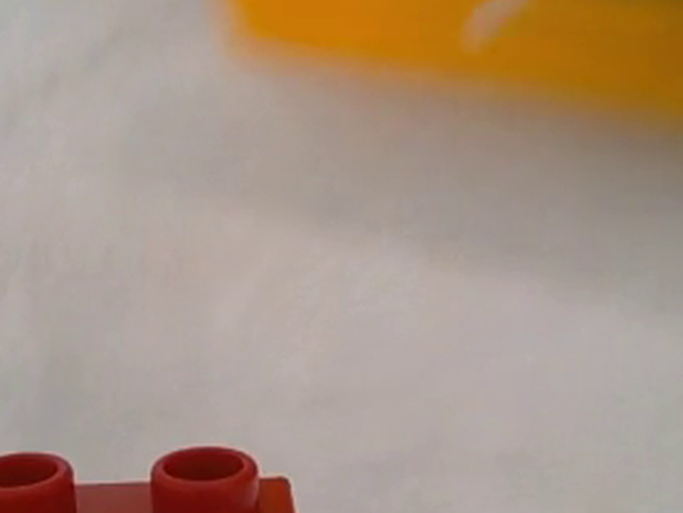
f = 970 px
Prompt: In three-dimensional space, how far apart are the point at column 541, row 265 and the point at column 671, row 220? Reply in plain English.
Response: About 3.1 cm, straight-line.

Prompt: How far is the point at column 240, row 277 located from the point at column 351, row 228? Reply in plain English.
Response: About 3.3 cm apart.

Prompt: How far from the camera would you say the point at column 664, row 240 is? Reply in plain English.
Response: The camera is 23.6 cm from the point at column 664, row 240.

